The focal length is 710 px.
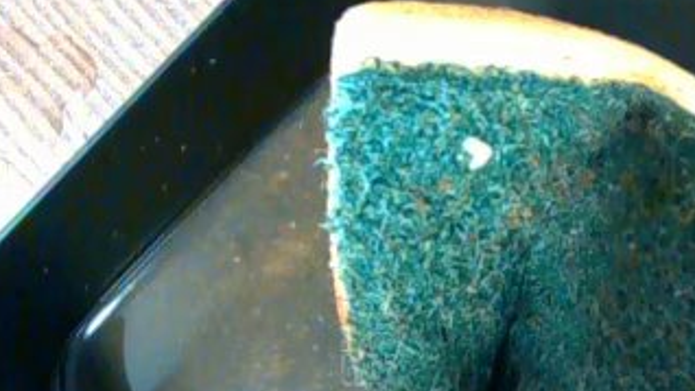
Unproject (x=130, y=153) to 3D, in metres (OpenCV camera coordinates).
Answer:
(-0.038, -0.007, 0.137)

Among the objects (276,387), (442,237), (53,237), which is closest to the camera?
(442,237)

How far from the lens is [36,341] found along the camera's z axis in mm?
157

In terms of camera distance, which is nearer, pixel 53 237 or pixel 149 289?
pixel 53 237

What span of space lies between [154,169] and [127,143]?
0.013 m

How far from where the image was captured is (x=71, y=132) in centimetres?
17.8

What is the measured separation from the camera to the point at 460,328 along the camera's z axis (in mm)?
70

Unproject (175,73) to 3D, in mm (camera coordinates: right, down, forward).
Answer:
(-29, -21, 129)

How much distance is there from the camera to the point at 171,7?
0.175 meters

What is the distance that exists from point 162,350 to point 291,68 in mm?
69

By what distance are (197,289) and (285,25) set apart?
63 mm

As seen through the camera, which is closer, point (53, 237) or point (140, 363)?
point (53, 237)

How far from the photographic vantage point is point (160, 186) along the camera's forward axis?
0.153 m

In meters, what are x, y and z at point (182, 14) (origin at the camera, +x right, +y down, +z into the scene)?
(-0.037, -0.042, 0.174)

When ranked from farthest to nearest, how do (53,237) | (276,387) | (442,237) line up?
(276,387) → (53,237) → (442,237)

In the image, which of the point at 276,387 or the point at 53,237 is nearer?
the point at 53,237

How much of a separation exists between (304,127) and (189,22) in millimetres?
38

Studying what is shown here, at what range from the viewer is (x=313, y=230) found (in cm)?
16.1

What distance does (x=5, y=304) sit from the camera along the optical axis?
0.467 feet

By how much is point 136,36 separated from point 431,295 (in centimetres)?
13.0

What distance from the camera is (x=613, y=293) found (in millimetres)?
65

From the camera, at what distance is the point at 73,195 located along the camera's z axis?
13.5 centimetres
